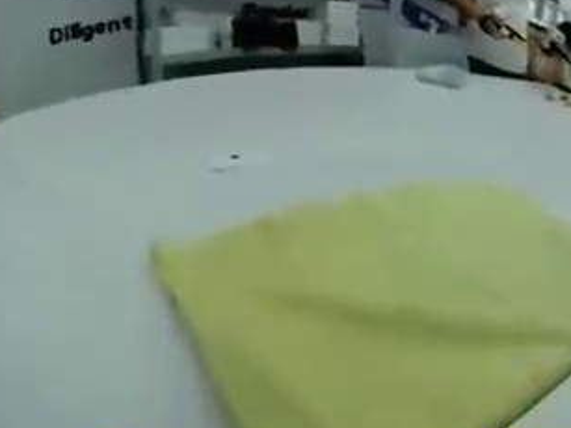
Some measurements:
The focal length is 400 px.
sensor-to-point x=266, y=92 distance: 73.8 cm.
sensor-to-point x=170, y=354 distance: 18.9 cm.
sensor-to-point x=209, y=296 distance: 22.2 cm.
